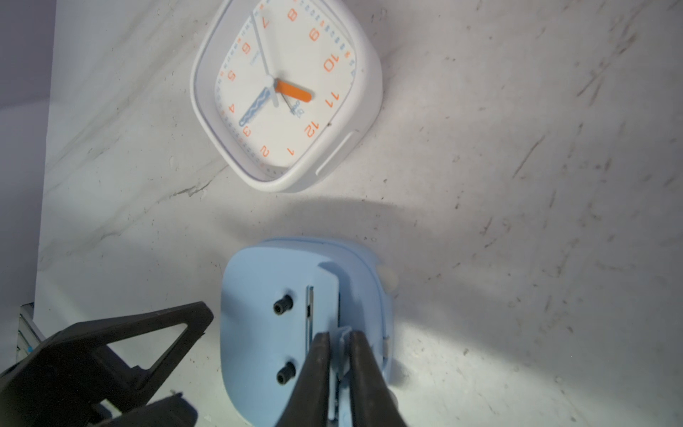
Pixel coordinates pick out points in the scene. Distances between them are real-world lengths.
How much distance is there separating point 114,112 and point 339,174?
0.299 m

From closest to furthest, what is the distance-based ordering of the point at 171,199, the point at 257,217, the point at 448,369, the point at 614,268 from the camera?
the point at 614,268 < the point at 448,369 < the point at 257,217 < the point at 171,199

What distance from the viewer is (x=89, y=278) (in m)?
0.299

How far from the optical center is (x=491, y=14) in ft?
0.365

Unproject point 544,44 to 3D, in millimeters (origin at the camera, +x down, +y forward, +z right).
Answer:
(-66, 103, 90)

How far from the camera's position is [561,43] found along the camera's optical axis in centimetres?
10.0

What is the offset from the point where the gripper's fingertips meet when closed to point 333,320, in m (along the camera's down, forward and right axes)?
(-0.007, 0.005, -0.002)

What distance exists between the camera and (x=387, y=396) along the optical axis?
63mm

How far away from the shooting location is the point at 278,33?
0.406 feet

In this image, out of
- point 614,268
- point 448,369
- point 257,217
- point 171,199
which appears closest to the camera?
point 614,268

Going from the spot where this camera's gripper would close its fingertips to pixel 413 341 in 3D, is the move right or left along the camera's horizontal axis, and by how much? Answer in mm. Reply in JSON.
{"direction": "right", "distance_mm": 40}

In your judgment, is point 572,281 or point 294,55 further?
point 294,55

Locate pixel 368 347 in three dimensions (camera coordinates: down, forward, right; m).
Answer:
(0.044, 0.082, 0.011)

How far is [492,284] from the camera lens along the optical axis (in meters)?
0.111

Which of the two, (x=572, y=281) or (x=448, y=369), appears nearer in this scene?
(x=572, y=281)

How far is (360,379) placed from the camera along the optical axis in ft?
0.226

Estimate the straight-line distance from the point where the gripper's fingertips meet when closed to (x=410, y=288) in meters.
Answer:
0.051

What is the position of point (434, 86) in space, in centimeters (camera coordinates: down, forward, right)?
(-5.8, 12.2, 5.0)

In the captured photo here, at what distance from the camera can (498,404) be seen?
11.0 centimetres

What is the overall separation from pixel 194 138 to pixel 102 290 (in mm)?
225

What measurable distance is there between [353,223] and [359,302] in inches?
1.99

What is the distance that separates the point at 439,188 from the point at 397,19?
3.53 inches

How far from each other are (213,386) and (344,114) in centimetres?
22.2

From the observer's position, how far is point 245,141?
0.136 metres

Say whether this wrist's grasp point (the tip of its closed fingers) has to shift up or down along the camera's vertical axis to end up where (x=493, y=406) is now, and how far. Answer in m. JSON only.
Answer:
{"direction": "down", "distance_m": 0.035}

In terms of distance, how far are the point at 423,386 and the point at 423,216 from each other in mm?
83

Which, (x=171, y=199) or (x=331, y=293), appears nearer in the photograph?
(x=331, y=293)
